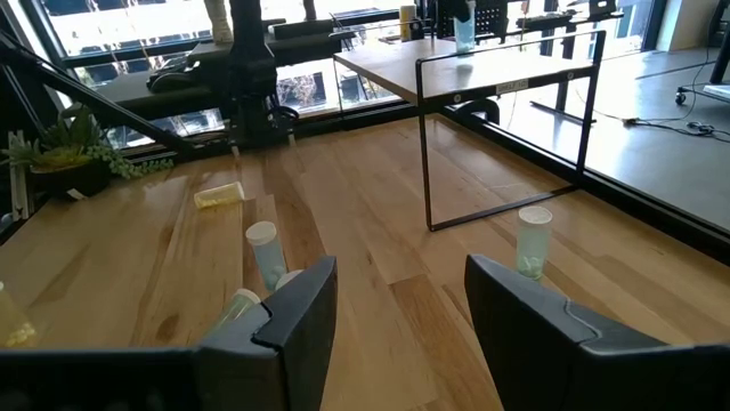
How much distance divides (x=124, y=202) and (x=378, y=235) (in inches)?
16.40

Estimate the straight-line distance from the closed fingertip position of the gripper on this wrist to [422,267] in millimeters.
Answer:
255

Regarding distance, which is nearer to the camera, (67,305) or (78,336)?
(78,336)

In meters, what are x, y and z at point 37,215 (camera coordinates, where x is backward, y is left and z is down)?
(-0.557, 0.512, 0.014)

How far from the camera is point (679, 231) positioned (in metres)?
0.348

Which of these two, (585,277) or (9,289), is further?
(9,289)

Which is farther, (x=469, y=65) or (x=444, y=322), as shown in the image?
(x=469, y=65)

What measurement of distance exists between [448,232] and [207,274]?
10.30 inches

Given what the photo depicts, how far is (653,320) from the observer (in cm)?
27.8

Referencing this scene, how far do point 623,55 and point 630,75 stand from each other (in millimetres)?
955

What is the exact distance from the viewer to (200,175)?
0.625 m

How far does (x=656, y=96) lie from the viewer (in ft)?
10.694

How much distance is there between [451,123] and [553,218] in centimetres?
35.4

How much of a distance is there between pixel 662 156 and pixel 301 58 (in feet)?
7.771

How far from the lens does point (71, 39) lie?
3.074m

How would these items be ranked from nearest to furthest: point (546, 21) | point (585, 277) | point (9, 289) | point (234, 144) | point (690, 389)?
point (690, 389) → point (585, 277) → point (9, 289) → point (234, 144) → point (546, 21)

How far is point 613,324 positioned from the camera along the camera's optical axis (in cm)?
6.5

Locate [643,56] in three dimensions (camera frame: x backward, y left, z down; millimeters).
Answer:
(-4396, -3259, -1795)

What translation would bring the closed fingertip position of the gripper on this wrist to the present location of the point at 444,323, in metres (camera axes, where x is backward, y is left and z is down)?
(-0.188, -0.047, 0.077)

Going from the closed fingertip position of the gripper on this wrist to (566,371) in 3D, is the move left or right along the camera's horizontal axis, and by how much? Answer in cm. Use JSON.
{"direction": "right", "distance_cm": 2.2}

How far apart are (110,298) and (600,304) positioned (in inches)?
17.92

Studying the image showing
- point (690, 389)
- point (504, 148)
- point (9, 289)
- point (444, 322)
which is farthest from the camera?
point (504, 148)

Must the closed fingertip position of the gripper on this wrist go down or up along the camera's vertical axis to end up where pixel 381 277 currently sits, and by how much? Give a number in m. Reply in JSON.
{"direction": "down", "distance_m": 0.050}

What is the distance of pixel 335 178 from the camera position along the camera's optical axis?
1.823 feet

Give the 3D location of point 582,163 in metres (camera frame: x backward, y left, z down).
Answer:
(-0.443, -0.253, -0.051)

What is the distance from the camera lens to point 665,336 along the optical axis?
26.5cm

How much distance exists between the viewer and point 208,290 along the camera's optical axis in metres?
0.364
